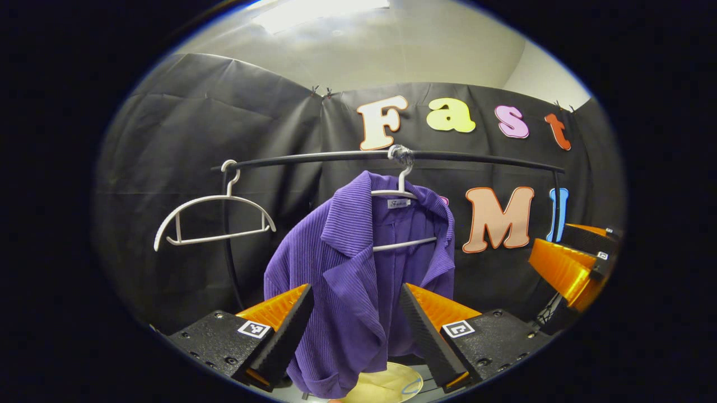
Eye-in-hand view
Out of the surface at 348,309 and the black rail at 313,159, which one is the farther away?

The black rail at 313,159

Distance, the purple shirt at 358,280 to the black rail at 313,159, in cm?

22.3cm

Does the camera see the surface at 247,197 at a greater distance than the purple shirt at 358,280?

Yes

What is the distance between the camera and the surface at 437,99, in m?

0.652m

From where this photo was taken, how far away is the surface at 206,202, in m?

0.413m

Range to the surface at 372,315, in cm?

17.0cm

